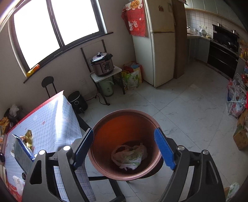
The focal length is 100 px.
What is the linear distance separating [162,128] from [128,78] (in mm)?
860

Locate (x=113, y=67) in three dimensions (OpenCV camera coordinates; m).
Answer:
(-0.126, -0.477, 1.219)

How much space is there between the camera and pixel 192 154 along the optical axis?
6.0 centimetres

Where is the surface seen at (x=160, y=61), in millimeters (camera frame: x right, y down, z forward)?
(523, -579, 1169)

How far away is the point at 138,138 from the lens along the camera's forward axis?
435 mm

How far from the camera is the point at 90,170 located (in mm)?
779

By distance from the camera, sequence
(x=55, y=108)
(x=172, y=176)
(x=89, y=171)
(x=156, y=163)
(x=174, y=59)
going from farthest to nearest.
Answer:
(x=174, y=59) > (x=89, y=171) > (x=55, y=108) > (x=156, y=163) > (x=172, y=176)

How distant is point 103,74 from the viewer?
1.158m

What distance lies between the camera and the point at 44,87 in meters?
1.074

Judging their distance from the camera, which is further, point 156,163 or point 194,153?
point 156,163

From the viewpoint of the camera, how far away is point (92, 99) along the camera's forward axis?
1.582 metres

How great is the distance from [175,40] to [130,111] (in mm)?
1428

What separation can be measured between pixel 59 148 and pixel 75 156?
0.256 m

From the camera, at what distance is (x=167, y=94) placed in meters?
1.329

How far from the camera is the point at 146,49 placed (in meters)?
1.129

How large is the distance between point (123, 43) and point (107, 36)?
0.297 m

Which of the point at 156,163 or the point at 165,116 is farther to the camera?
the point at 165,116
